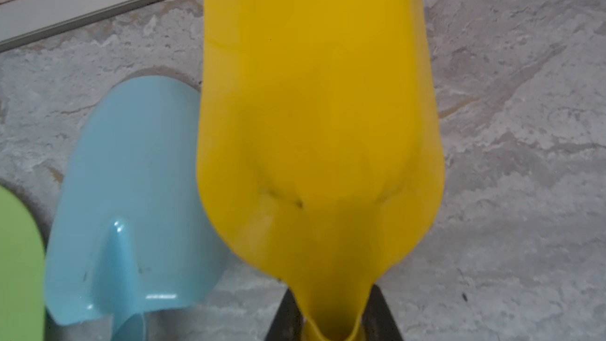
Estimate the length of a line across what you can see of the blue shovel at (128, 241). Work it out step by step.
Real size ≈ 6.7 cm
Edge pixels: (53, 222), (225, 266)
Apparent size = √((225 - 53)² + (266 - 222)²) = 178 px
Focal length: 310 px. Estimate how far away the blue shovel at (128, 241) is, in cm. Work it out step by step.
Depth = focal length · real size / apparent size = 310 · 6.7 / 178 = 11.7 cm
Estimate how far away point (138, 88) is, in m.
0.13
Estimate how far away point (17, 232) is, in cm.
12.7
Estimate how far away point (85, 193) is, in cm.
11.8
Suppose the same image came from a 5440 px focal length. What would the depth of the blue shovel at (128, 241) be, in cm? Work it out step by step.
Depth = focal length · real size / apparent size = 5440 · 6.7 / 178 = 204.8 cm
